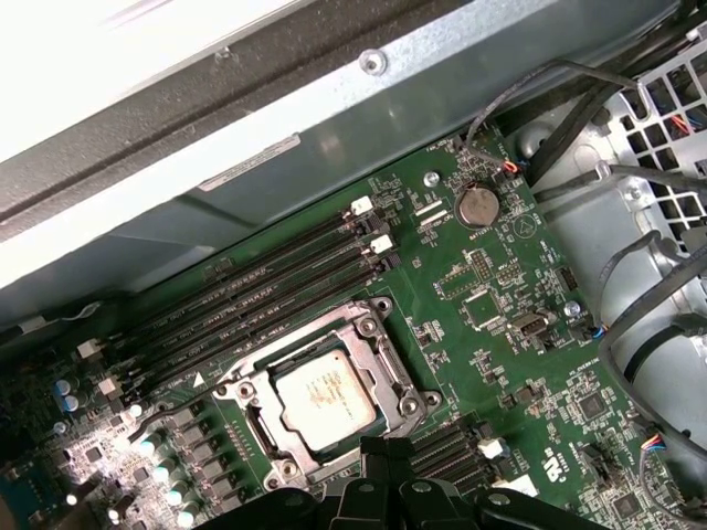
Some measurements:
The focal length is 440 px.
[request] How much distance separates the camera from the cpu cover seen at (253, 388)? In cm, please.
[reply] 22.0 cm.
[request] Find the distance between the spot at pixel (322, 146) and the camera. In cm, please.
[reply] 13.9 cm.
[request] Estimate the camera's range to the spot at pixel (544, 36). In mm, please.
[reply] 145 mm.
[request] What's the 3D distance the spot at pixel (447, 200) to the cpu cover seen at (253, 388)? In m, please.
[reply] 0.138 m.
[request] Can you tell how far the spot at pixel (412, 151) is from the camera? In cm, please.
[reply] 22.4 cm.
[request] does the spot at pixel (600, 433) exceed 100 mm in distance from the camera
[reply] Yes.
